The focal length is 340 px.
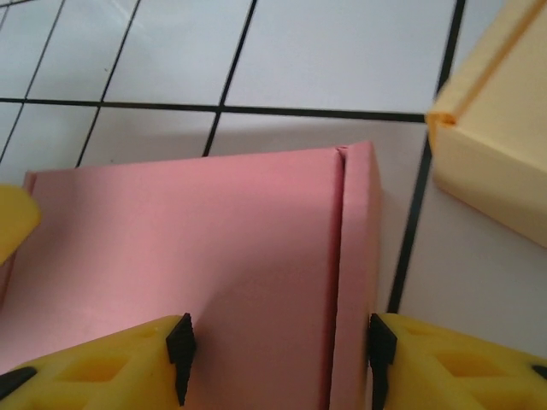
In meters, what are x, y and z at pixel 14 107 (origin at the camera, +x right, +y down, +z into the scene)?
(-0.210, -0.082, 0.271)

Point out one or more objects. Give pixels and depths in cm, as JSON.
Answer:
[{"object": "yellow box", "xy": [500, 128], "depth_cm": 7.3}]

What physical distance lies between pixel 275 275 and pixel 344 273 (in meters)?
0.019

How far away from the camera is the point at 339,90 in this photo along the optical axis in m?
0.142

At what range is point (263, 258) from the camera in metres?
0.095

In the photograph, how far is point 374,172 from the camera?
10.1 centimetres

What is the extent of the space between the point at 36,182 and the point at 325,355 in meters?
0.147

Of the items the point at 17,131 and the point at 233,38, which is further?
the point at 17,131

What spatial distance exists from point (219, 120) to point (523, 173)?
0.131 metres

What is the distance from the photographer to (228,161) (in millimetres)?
109

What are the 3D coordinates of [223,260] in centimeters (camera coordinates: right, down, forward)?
(-1.5, 1.5, 10.0)

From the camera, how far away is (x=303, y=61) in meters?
0.154

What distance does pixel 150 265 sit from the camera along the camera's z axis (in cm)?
11.1

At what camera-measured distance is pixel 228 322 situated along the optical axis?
0.095 m

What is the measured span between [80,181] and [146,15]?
0.141 meters

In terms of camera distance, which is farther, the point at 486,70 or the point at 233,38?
the point at 233,38

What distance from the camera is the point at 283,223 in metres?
0.095

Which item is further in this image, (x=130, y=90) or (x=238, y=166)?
(x=130, y=90)
